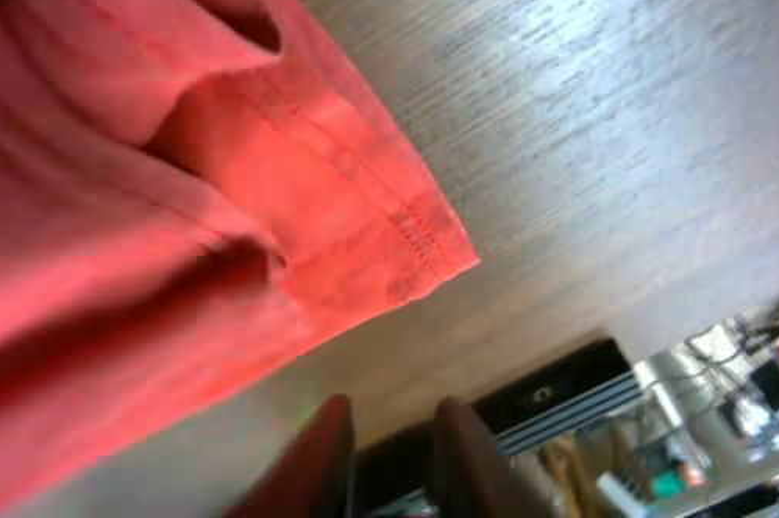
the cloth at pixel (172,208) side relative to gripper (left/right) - left
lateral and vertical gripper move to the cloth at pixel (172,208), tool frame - left by 1.8 in, then up by 1.3 in
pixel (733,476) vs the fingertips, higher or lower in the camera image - lower
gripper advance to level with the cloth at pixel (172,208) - 1.0 in
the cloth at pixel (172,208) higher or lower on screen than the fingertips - higher
